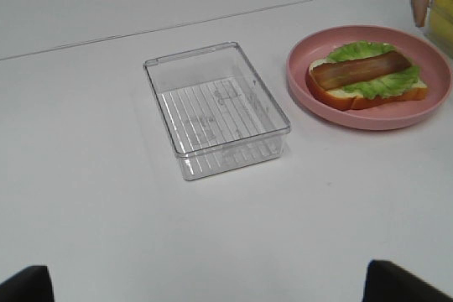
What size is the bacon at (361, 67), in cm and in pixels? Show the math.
Physical span ≈ 12.5 cm
Opposite edges: (314, 79), (405, 58)
Span in the image = sqrt((405 - 314)^2 + (79 - 58)^2) = 93 px
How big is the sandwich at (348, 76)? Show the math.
Physical span ≈ 14.2 cm
Opposite edges: (306, 83), (417, 66)
Span in the image = sqrt((417 - 306)^2 + (83 - 66)^2) = 112 px
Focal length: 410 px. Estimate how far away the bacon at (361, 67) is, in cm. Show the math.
Distance from the camera = focal length * physical span / span in the image = 410 * 12.5 / 93 = 55.1 cm
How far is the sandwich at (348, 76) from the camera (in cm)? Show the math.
Distance from the camera = focal length * physical span / span in the image = 410 * 14.2 / 112 = 52.0 cm
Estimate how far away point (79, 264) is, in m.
0.409
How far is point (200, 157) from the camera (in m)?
0.454
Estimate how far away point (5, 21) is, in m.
0.733
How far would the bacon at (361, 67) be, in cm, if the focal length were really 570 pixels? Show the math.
Distance from the camera = focal length * physical span / span in the image = 570 * 12.5 / 93 = 76.6 cm
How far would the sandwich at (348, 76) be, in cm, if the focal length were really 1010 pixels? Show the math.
Distance from the camera = focal length * physical span / span in the image = 1010 * 14.2 / 112 = 128.1 cm
